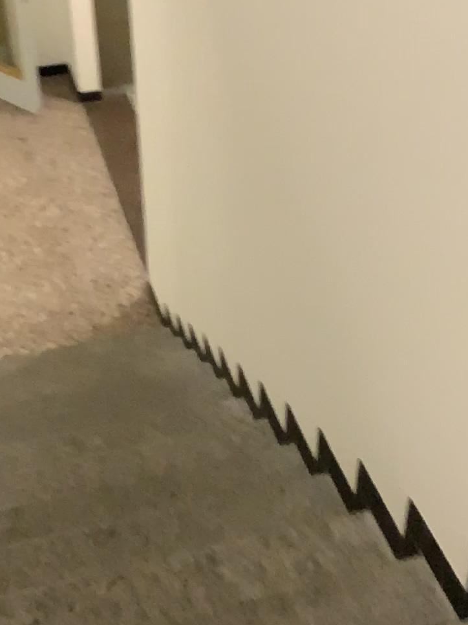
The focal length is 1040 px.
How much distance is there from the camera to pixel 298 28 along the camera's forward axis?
113 inches

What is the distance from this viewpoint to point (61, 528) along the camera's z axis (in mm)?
3113

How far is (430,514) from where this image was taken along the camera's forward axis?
102 inches

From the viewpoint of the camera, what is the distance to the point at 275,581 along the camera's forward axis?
261cm

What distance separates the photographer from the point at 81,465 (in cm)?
365

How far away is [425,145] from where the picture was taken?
222cm

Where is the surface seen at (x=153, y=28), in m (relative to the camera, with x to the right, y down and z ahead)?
(-0.34, -1.21, 4.42)

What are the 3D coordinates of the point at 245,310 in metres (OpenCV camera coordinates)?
(0.04, -0.01, 3.98)

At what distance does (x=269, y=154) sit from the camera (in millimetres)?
3351

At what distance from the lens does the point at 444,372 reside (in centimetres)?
233

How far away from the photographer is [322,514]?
9.57 feet
